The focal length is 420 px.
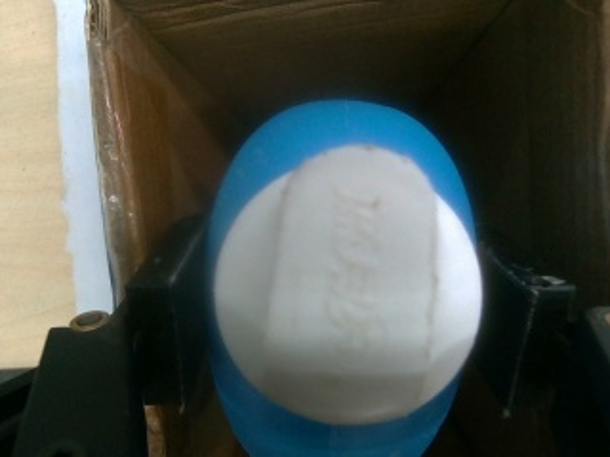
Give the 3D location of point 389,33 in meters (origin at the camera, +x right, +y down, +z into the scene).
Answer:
(0.023, -0.054, 0.115)

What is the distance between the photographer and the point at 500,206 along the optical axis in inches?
4.92

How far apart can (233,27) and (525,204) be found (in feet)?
0.264

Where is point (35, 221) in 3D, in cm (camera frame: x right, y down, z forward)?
(-18.6, -0.5, 27.6)

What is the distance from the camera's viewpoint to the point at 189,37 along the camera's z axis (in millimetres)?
104

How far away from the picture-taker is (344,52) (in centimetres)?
12.5

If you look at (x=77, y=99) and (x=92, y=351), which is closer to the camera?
(x=92, y=351)

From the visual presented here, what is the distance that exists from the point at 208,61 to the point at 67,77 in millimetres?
196

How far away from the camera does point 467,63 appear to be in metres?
0.136

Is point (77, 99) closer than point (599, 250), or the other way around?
point (599, 250)

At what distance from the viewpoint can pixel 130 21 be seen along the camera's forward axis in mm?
89

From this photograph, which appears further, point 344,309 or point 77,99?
point 77,99

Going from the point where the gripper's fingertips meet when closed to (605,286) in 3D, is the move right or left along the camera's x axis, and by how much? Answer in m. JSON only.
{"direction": "right", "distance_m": 0.044}

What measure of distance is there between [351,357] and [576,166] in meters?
0.061

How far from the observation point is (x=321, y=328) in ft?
0.224

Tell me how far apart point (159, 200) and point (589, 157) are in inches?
3.37

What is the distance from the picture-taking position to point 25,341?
0.280 m

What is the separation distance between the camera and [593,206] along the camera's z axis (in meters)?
0.082

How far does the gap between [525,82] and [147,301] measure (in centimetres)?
10.0

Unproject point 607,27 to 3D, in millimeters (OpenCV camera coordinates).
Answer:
(54, -36, 76)

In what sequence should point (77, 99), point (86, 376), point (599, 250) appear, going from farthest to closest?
point (77, 99)
point (599, 250)
point (86, 376)

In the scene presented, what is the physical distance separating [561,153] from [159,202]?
87 mm

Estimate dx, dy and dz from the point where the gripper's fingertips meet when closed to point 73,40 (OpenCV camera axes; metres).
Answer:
(-0.154, -0.129, 0.145)

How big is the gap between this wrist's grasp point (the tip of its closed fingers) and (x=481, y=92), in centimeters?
7.1

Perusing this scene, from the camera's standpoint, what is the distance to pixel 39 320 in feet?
0.913

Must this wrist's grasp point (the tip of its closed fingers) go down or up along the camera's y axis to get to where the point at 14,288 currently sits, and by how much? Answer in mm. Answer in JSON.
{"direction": "down", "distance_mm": 35}

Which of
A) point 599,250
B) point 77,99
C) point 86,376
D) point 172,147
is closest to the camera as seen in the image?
point 86,376
